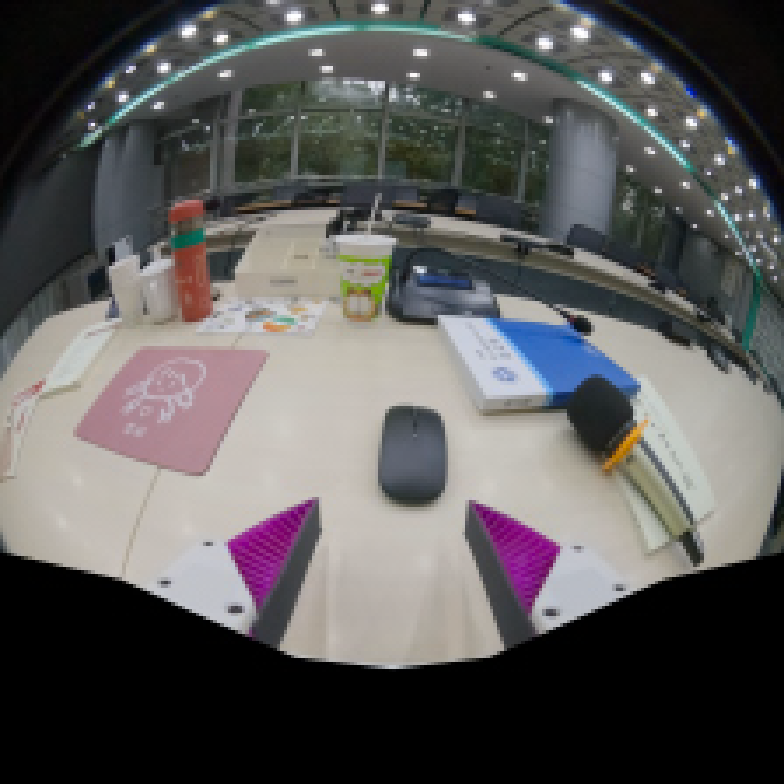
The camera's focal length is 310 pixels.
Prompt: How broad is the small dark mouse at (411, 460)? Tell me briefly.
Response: roughly 56 mm

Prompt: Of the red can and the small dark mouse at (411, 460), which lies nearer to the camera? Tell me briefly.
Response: The nearer one is the small dark mouse.

